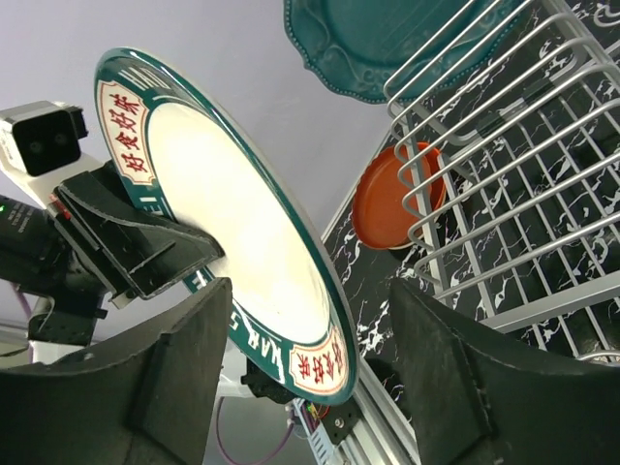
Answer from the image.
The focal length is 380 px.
Relative to the dish rack at (549, 227), is steering to the right a move away from or toward it? Toward.
Compared with the spot now at the image centre, does the teal plate at (190, 169) slip out of the picture earlier or later when the camera turns left? Later.
From the viewpoint of someone looking out from the camera, is the dish rack at (549, 227) on their left or right? Right.
